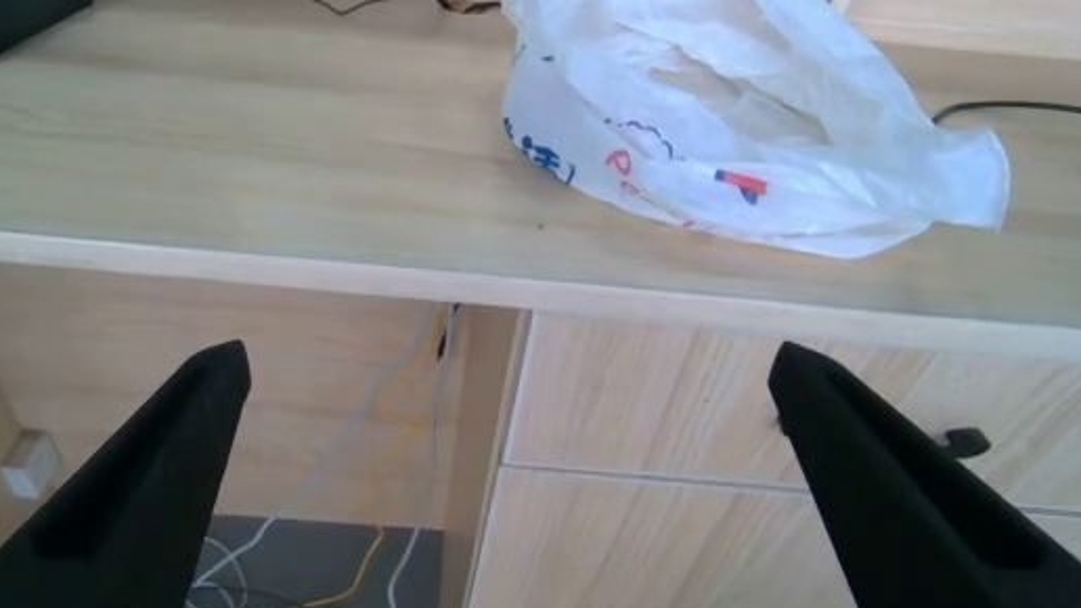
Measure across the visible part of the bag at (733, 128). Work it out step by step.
Physical size ≈ 22.6 cm
Opposite edges: (505, 128), (943, 128)
Size in pixels = 943 − 505 = 438 px
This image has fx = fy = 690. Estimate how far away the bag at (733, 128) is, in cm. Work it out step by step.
Distance = focal length × physical size / size in pixels = 690 × 22.6 / 438 = 35.6 cm
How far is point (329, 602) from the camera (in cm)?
115.8
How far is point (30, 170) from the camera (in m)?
0.384
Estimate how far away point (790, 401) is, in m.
0.126
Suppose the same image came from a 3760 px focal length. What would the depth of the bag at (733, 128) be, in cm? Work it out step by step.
Distance = focal length × physical size / size in pixels = 3760 × 22.6 / 438 = 194.0 cm
